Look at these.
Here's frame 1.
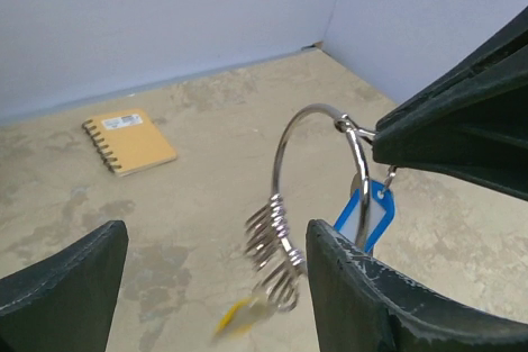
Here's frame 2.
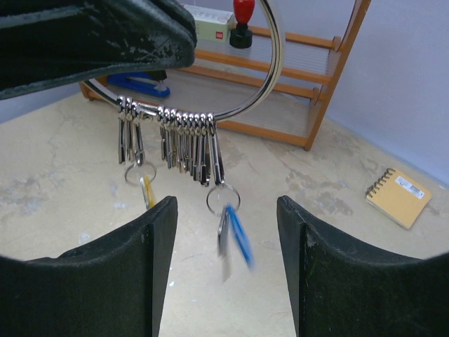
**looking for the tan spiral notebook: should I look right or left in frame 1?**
Left

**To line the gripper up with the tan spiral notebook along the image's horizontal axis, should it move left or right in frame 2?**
Right

